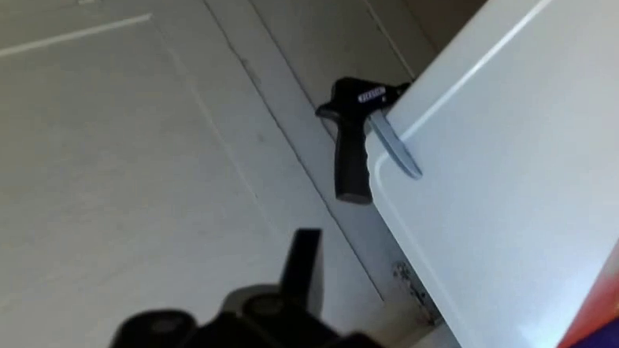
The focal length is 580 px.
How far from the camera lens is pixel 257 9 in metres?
1.128

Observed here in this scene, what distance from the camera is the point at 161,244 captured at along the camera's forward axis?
0.902 meters

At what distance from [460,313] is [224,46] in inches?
25.03

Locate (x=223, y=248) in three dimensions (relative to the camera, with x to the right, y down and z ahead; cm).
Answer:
(-13.5, 11.8, 92.9)

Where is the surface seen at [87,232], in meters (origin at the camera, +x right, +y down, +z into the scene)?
(-0.321, 0.086, 0.876)

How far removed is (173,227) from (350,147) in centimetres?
37.9

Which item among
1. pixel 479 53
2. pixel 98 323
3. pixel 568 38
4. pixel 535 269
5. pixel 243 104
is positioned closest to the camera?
pixel 568 38

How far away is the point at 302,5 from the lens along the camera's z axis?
1.167m

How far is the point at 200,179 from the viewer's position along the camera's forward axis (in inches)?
37.88

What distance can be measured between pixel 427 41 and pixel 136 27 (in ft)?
1.925

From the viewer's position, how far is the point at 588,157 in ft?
1.608

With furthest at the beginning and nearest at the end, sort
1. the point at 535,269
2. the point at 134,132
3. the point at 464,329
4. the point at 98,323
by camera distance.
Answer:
the point at 134,132, the point at 98,323, the point at 464,329, the point at 535,269

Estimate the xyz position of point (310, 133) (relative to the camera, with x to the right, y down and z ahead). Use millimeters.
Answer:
(4, -74, 1062)

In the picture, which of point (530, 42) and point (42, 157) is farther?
point (42, 157)

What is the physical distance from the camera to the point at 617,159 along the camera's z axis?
1.535 feet

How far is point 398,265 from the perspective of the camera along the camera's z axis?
101.3cm

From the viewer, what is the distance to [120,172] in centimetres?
92.6

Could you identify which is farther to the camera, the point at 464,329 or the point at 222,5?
the point at 222,5

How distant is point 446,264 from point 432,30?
2.262 feet

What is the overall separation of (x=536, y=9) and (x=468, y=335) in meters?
0.448

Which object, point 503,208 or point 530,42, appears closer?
point 530,42

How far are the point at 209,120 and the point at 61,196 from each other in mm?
258

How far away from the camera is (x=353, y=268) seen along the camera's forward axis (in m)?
0.985
